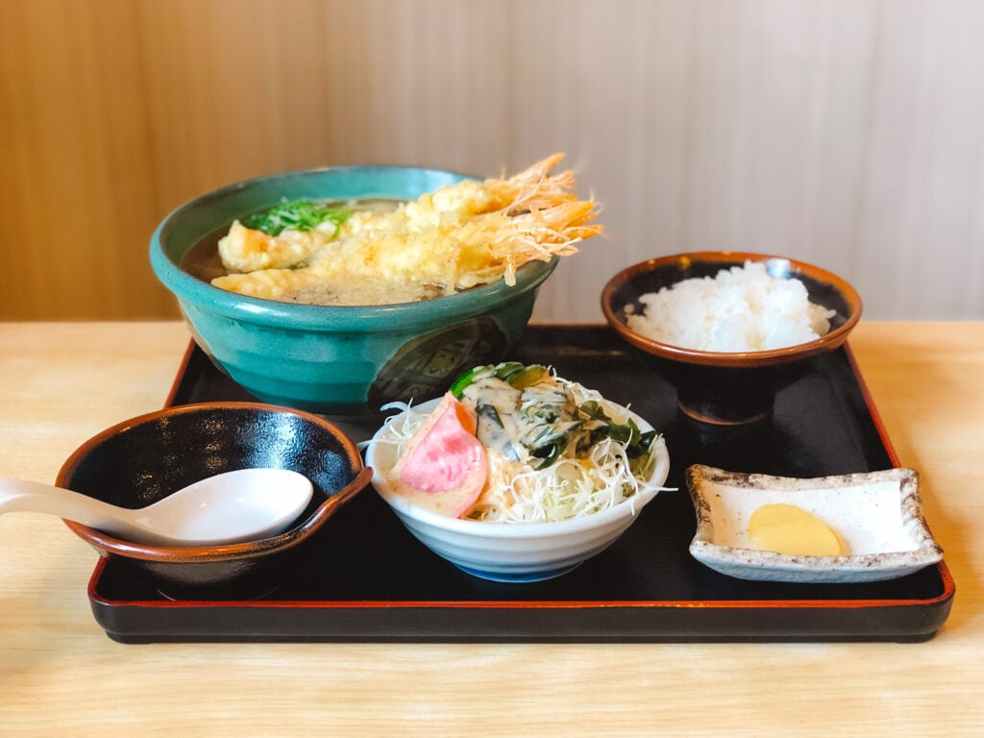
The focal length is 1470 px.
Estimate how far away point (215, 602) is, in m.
0.657
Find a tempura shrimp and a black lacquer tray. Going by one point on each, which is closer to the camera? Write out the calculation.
Tempura shrimp: at (425, 239), depth ≈ 78.4 cm
Black lacquer tray: at (608, 584), depth ≈ 68.9 cm
Compare the depths: 68.9 < 78.4
Closer: black lacquer tray
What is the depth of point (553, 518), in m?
0.664
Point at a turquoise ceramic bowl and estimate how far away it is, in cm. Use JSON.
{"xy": [336, 334], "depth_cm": 73.4}
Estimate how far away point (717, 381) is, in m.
0.789
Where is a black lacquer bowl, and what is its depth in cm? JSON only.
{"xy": [202, 455], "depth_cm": 73.1}
